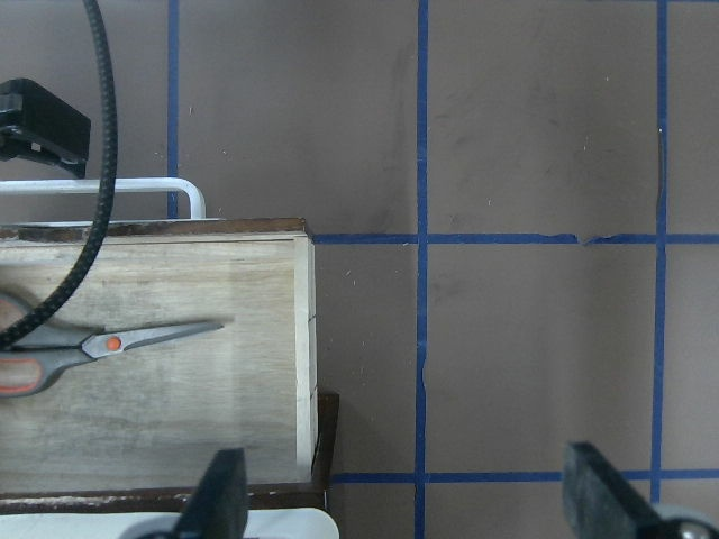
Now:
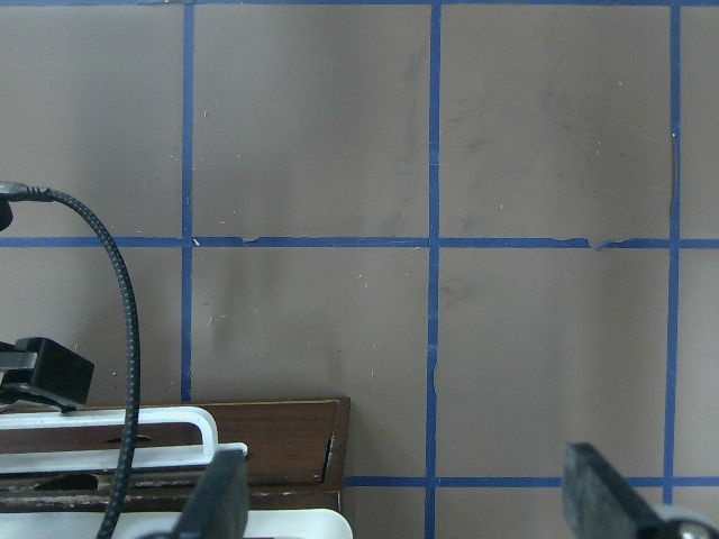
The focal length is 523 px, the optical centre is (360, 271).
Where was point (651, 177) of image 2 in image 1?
[638, 173]
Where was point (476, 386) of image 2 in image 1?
[465, 382]
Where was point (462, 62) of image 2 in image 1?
[449, 57]
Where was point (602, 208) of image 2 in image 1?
[590, 203]
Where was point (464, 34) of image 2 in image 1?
[452, 29]
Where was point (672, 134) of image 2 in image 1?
[659, 129]
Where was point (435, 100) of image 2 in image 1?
[423, 95]
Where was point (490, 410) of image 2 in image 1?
[479, 406]
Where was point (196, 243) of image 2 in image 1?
hidden
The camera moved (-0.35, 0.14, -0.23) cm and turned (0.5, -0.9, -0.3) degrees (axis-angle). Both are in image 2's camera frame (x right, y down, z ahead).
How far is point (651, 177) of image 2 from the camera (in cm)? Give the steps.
Match in image 1: (638, 173)
Lens distortion: small
Corrected for the turn = (638, 173) rotated by (-0.5, 0.9, 0.3) degrees = (649, 178)
Shift in x = 649 − 651 = -2 px, too small to triangulate
Depth by eye ≈ 51.3 cm
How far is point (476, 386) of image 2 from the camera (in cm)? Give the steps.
Match in image 1: (465, 382)
Lens distortion: small
Corrected for the turn = (465, 382) rotated by (-0.5, 0.9, 0.3) degrees = (473, 388)
Shift in x = 473 − 476 = -3 px, too small to triangulate
Depth by eye ≈ 51.8 cm
